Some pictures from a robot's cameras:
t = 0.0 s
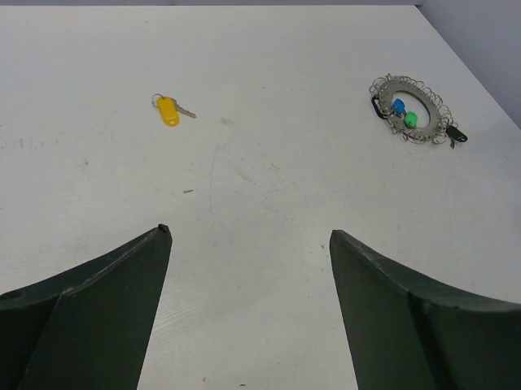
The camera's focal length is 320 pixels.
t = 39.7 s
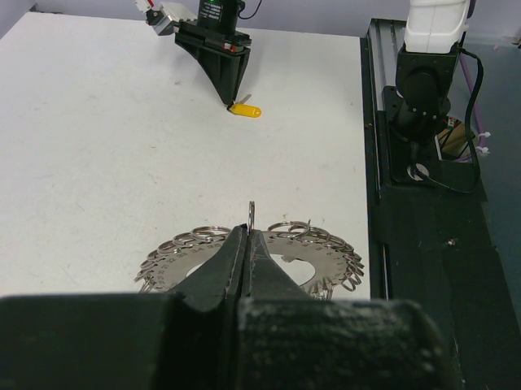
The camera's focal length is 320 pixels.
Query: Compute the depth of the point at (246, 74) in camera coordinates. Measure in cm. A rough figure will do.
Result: 56
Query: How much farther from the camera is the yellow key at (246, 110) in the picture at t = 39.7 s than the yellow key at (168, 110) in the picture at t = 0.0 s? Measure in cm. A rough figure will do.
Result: 7
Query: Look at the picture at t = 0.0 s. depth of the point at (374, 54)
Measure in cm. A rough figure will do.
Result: 65
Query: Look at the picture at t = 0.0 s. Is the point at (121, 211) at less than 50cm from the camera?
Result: Yes
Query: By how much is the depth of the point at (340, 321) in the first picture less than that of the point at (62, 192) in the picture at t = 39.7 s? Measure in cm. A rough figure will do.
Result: 6
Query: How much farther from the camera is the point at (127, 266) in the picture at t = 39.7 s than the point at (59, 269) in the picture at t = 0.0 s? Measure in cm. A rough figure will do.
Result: 6
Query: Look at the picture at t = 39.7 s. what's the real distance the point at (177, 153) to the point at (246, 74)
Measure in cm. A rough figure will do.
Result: 20
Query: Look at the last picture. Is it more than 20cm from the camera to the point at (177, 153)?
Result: Yes
